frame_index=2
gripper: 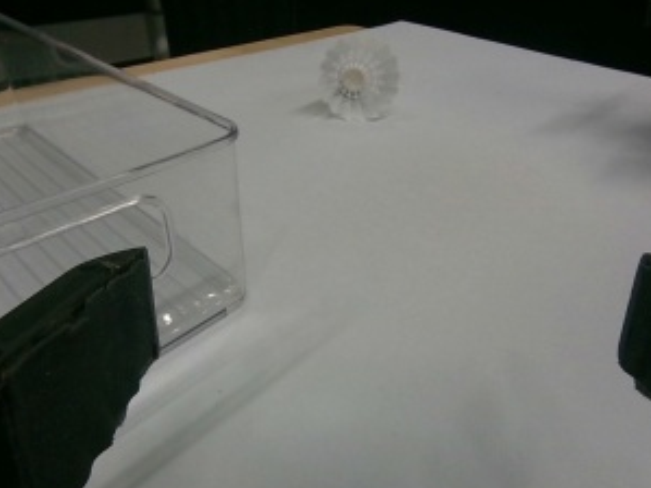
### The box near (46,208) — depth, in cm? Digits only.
12.3

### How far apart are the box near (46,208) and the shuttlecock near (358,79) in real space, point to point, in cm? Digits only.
29.7

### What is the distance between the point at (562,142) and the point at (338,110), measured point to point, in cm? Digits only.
17.7

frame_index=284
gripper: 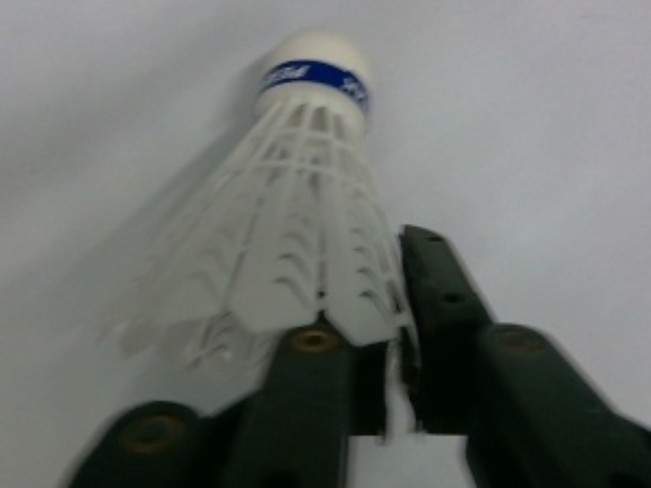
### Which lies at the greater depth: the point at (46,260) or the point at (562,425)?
point at (46,260)

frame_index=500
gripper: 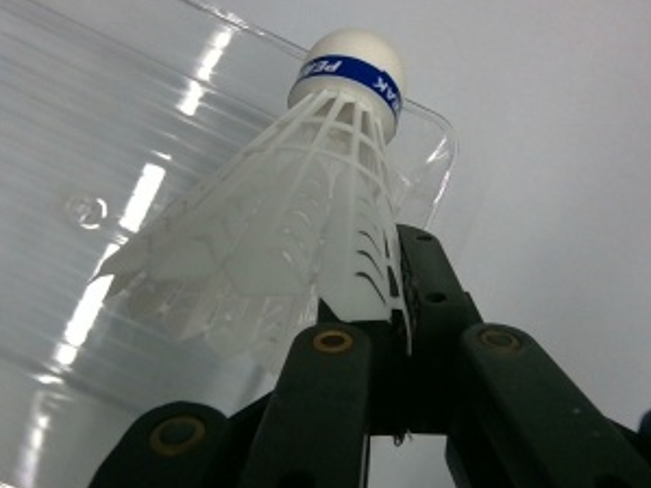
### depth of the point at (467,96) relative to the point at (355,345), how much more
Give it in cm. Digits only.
15.5

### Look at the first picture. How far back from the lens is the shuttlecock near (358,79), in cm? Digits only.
37.6

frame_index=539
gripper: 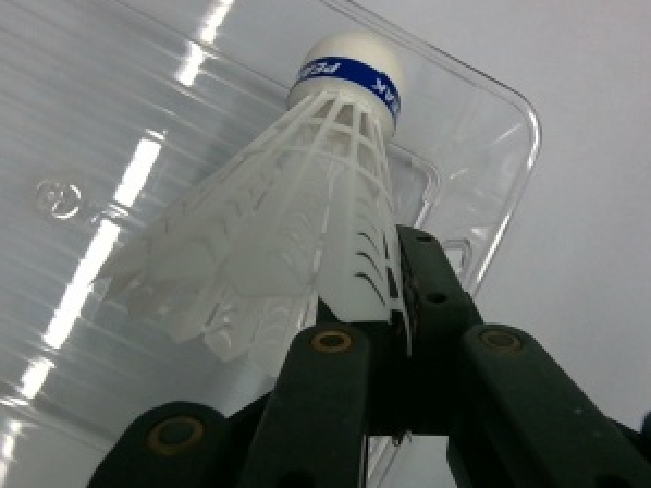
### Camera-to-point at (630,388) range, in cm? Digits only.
19.2

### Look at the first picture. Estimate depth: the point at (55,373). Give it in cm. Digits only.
6.4

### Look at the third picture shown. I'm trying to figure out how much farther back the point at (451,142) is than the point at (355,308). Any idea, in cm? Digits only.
13.8

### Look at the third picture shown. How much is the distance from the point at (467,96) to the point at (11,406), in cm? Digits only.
25.0

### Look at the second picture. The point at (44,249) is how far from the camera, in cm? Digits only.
11.1

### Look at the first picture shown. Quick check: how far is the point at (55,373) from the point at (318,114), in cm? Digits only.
34.4

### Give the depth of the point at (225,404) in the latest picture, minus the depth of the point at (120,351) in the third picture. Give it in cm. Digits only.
-3.2

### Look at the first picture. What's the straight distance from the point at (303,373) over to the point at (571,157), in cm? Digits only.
27.2

